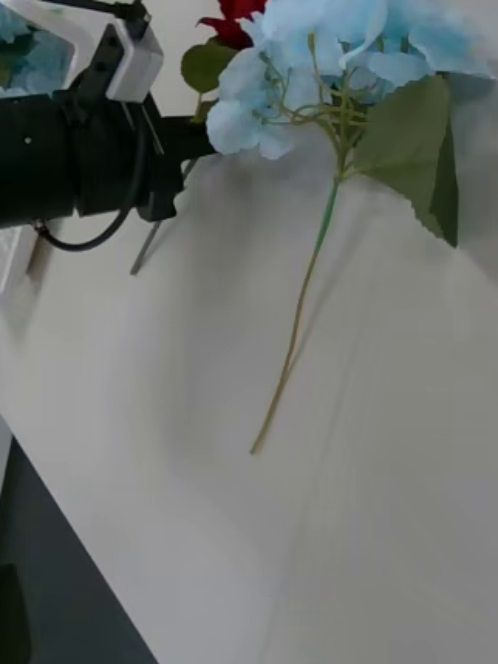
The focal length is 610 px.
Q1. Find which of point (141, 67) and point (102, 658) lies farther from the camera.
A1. point (102, 658)

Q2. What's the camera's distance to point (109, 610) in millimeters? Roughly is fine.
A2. 2163 millimetres

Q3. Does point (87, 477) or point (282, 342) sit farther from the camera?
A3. point (87, 477)

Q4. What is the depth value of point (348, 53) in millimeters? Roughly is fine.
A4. 300 millimetres

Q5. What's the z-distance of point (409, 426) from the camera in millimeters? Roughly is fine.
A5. 337 millimetres

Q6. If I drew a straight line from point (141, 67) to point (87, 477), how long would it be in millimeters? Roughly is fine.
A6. 427 millimetres

